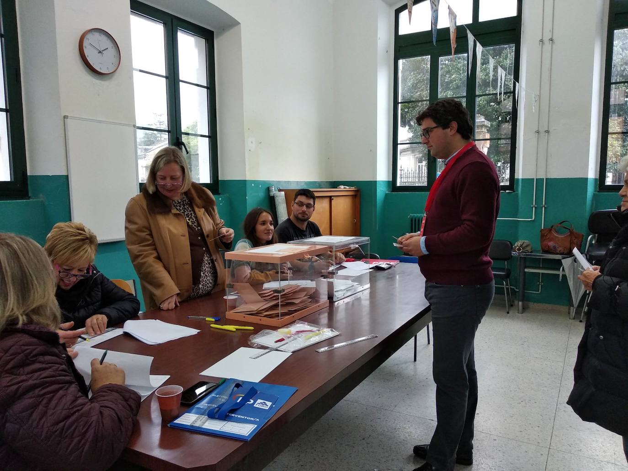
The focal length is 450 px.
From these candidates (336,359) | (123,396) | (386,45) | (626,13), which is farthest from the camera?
(386,45)

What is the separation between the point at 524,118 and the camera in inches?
189

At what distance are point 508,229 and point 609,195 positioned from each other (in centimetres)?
104

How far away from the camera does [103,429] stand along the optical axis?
0.93 meters

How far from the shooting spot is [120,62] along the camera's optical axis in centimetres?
331

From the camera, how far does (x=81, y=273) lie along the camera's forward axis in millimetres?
1751

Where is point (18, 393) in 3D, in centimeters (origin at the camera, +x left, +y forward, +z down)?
(57, 87, 30)

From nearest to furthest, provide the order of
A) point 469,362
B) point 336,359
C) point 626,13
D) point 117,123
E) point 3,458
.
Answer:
1. point 3,458
2. point 336,359
3. point 469,362
4. point 117,123
5. point 626,13

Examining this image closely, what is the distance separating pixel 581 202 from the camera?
183 inches

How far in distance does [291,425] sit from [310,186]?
4.51 meters

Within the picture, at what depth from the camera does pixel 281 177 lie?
16.6 ft

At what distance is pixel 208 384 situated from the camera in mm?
1224

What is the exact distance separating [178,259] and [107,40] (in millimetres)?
1988

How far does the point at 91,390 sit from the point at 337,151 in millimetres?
5222

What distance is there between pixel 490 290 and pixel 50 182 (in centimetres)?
282

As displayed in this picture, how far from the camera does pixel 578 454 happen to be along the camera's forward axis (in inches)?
88.4

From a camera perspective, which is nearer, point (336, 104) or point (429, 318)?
point (429, 318)

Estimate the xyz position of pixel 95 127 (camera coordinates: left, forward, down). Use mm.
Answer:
(1531, 3158, -757)

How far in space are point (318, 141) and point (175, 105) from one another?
210cm

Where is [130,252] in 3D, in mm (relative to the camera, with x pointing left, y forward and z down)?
(884, 2174, 84)

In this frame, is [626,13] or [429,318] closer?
[429,318]

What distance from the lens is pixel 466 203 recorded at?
1712mm

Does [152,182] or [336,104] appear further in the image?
[336,104]
